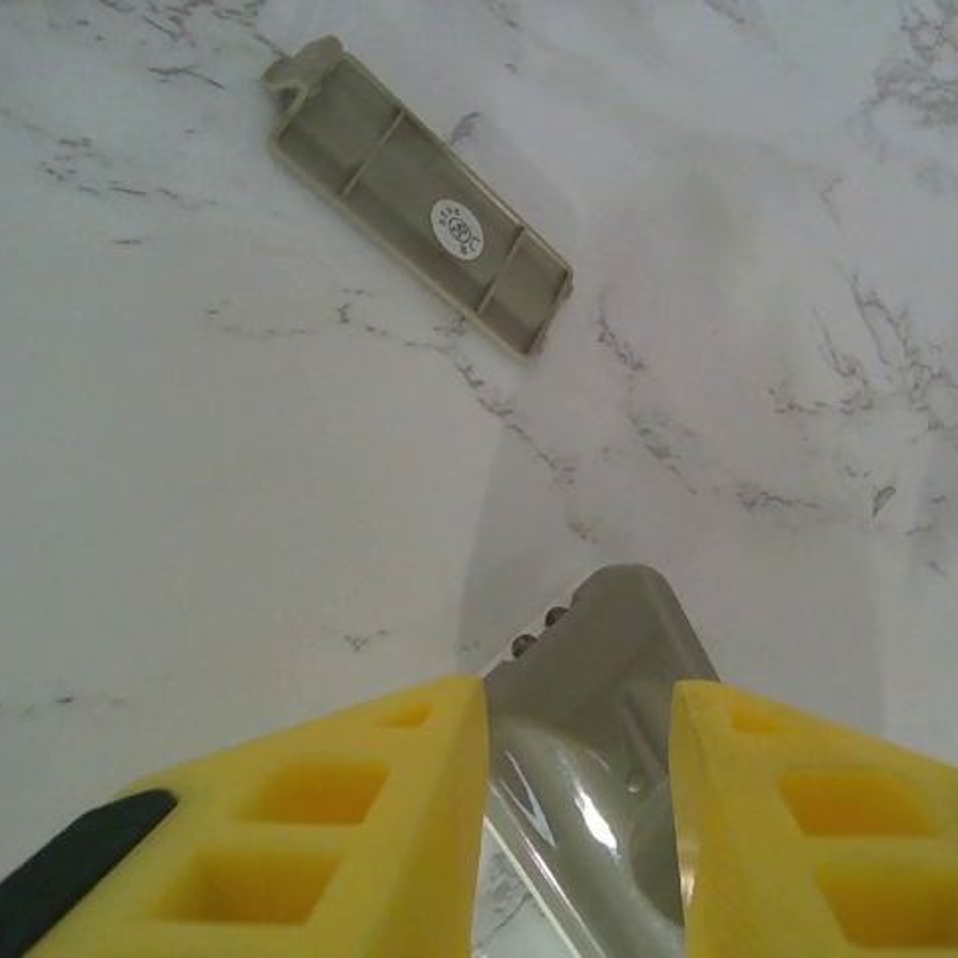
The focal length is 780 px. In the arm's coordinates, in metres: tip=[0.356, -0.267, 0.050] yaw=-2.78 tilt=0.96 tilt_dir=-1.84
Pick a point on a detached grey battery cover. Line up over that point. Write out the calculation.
Detached grey battery cover: at (348, 138)
Spot straight below the gripper: (486, 706)
Gap right in the picture: about -0.022 m
Gap up in the picture: about 0.089 m
Picture right, in the arm's axes = (cos(yaw), sin(yaw)) = (cos(-2.78), sin(-2.78)) = (-0.935, -0.354)
Picture up, in the arm's axes = (-sin(yaw), cos(yaw)) = (0.354, -0.935)
Move = gap right * picture right + gap up * picture up = -0.022 * (-0.935, -0.354) + 0.089 * (0.354, -0.935) = (0.052, -0.075) m
Goal = tip + move = (0.356, -0.267) + (0.052, -0.075) = (0.408, -0.342) m
Distance to move = sqrt(0.052^2 + (-0.075)^2) = 0.091 m
Lined up to begin with (within 0.02 m)? 0.091 >= 0.02, so no
